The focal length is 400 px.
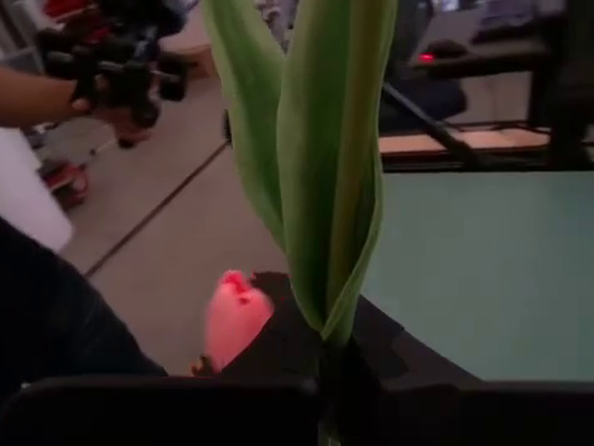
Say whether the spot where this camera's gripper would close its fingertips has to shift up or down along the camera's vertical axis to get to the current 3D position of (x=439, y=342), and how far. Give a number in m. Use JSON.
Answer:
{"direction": "down", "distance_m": 0.124}

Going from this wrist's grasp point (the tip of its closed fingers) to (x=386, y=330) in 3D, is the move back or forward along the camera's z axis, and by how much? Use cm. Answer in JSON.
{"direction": "back", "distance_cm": 3.5}

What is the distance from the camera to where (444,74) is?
3.798 feet

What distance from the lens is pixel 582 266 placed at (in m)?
0.526

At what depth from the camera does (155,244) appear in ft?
8.181

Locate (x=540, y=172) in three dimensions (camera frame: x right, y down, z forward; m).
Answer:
(0.418, -0.086, 0.701)

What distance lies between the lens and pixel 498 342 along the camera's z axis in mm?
469

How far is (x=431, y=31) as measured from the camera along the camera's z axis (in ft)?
4.442

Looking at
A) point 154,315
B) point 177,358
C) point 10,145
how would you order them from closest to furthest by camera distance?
1. point 177,358
2. point 154,315
3. point 10,145

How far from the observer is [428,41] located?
4.130ft

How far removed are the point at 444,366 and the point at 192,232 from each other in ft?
8.327

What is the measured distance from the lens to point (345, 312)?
8.0 centimetres

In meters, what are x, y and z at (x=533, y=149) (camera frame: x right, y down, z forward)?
(0.435, -0.135, 0.750)

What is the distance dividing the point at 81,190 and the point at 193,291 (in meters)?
1.844

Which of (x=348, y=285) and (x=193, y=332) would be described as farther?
(x=193, y=332)

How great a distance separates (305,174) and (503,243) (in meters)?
0.592

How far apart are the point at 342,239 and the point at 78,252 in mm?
2969

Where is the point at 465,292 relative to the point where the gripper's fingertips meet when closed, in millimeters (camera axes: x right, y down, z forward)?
(215, 73, 427)

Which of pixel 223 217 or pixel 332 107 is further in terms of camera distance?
pixel 223 217

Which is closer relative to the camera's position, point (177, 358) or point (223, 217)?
point (177, 358)

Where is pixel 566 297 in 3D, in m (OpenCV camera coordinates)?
(0.328, 0.091, 0.496)

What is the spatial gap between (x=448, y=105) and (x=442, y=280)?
4.569 ft

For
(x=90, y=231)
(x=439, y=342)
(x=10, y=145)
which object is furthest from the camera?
(x=90, y=231)

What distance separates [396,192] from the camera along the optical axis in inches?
29.75

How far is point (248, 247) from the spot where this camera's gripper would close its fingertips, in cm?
215.6

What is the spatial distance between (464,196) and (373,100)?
68.2 cm

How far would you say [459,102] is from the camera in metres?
1.742
